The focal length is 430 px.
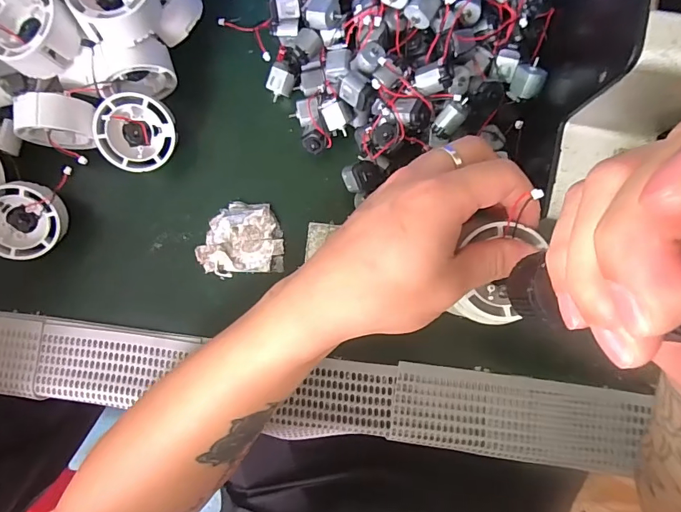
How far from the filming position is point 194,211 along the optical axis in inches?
13.57

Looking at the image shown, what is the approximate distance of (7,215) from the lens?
314 millimetres

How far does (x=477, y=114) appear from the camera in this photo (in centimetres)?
30.6

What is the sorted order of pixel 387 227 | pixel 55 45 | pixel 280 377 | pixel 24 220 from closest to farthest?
1. pixel 387 227
2. pixel 280 377
3. pixel 55 45
4. pixel 24 220

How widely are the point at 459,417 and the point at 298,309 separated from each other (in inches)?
6.92

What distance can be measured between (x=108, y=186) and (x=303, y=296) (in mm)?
217

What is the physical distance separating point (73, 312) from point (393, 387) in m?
0.262

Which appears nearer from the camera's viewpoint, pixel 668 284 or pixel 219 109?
pixel 668 284

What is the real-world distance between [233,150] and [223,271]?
0.323 ft

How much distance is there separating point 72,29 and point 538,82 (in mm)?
307

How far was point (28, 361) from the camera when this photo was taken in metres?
0.330

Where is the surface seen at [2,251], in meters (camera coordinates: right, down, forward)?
(-0.248, -0.003, 0.310)

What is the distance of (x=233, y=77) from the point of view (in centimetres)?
34.7

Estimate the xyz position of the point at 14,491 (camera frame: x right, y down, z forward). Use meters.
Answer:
(-0.391, 0.282, 0.504)

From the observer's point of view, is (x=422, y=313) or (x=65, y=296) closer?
(x=422, y=313)

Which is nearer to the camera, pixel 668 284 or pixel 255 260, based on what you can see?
pixel 668 284

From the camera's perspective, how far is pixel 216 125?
349 mm

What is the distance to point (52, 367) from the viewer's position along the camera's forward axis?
1.099ft

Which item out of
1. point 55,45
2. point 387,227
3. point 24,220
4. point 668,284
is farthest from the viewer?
point 24,220

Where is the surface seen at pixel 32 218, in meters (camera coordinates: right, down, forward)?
(-0.233, -0.028, 0.321)

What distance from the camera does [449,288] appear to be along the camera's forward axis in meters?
0.218

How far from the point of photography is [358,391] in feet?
1.071

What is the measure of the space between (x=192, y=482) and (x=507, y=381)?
22.5 cm
